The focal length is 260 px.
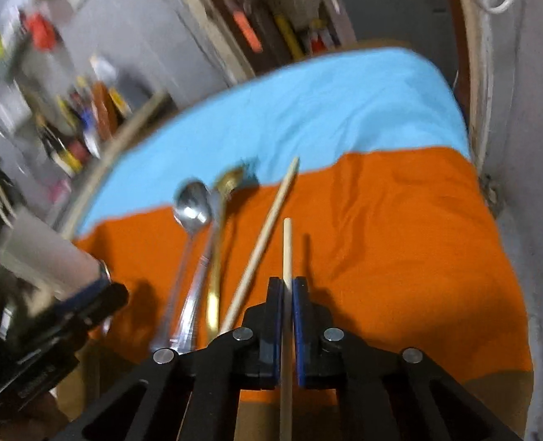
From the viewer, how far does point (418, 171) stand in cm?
14.4

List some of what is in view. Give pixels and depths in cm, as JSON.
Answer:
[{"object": "wooden chopstick", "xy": [287, 248], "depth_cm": 13.8}]

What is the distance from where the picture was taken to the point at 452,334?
0.087 m

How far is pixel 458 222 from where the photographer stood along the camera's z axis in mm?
116

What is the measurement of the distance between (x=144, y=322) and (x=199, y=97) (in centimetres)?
71.2

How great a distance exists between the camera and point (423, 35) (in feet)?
2.211

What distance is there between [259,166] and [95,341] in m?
0.234

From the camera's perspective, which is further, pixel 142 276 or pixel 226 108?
pixel 226 108

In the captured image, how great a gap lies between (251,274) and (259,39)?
1438mm

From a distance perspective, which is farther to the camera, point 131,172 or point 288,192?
point 131,172

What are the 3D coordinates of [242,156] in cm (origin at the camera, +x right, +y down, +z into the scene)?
(-2.7, -5.9, 23.0)

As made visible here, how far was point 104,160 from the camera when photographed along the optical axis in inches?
21.82

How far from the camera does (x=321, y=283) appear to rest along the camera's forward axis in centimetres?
13.4

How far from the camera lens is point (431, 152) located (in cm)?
14.8

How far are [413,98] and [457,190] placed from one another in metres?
0.092

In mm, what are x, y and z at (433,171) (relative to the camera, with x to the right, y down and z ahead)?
(106, -32, 139)

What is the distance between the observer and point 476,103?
55.6 centimetres

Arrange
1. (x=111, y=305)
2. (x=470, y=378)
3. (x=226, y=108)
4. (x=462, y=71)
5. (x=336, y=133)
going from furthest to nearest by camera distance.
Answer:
(x=462, y=71)
(x=226, y=108)
(x=336, y=133)
(x=111, y=305)
(x=470, y=378)
